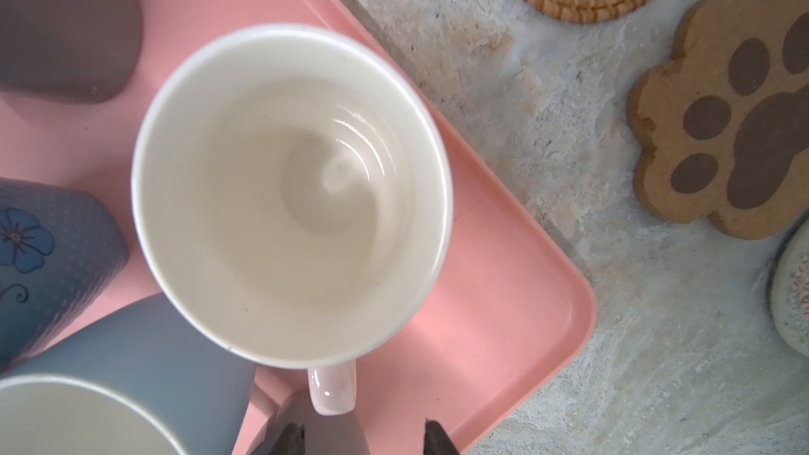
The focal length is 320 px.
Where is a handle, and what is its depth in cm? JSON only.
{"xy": [332, 389], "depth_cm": 11.4}
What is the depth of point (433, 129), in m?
0.080
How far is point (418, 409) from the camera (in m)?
0.222
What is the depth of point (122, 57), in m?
0.157
